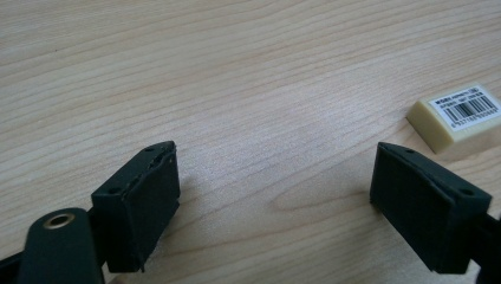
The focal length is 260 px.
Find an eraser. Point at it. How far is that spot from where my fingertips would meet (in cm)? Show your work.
Where the fingertips would meet: at (272, 159), depth ≈ 11.4 cm
Eraser: at (454, 118), depth ≈ 10.5 cm
Forward = object depth - fingertip depth = 10.5 - 11.4 = -0.9 cm
Right of the fingertips ≈ 7.5 cm
Down from the fingertips ≈ -1.7 cm
Straight-line distance = √(forward² + right² + down²) = √((-0.9)² + 7.5² + (-1.7)²) = 7.7 cm
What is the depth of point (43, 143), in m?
0.114
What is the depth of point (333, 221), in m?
0.099
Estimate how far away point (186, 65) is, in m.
0.137
